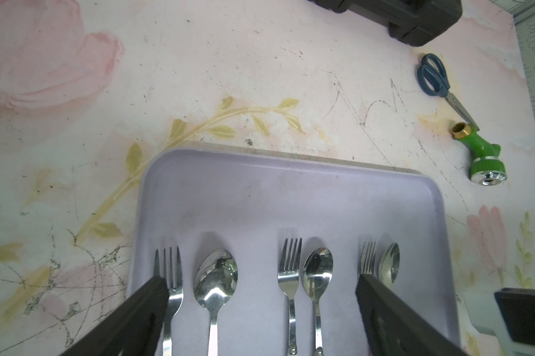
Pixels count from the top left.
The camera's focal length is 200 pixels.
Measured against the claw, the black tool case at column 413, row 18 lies right.
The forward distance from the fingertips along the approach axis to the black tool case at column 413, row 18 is 27.7 cm.
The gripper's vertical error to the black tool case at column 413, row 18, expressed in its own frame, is 14.4 cm up.
